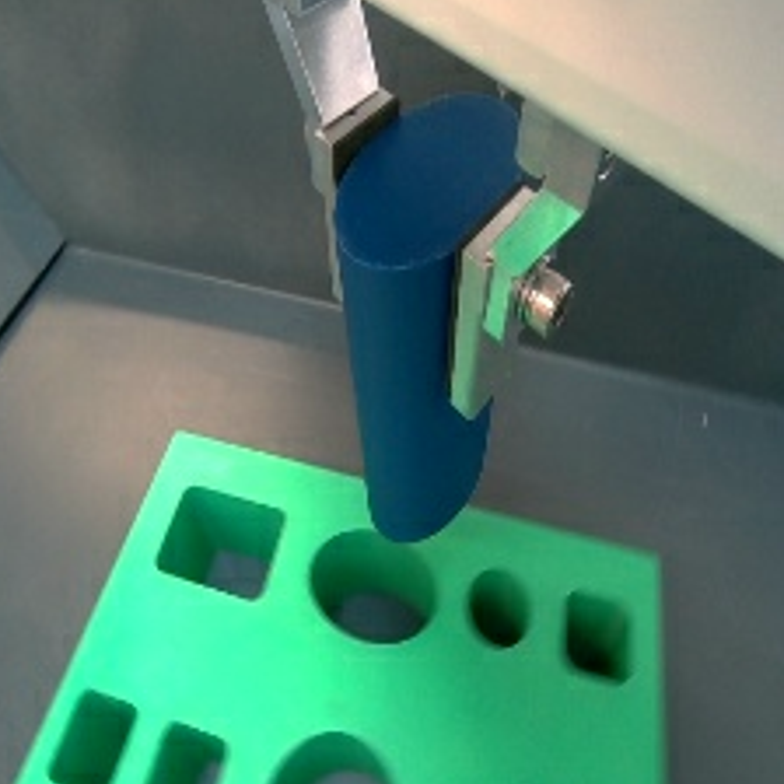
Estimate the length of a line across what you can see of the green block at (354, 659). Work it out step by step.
Actual span: about 23.7 cm
Opposite edges: (75, 659), (659, 659)
Apparent span = 659 - 75 = 584 px
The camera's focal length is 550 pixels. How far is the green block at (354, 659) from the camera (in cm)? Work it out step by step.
Depth = focal length * actual span / apparent span = 550 * 23.7 / 584 = 22.3 cm
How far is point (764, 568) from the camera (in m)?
0.281
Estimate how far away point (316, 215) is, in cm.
34.5
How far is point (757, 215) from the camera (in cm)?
6.6
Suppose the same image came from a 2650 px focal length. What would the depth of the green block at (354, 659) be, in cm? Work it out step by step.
Depth = focal length * actual span / apparent span = 2650 * 23.7 / 584 = 107.5 cm
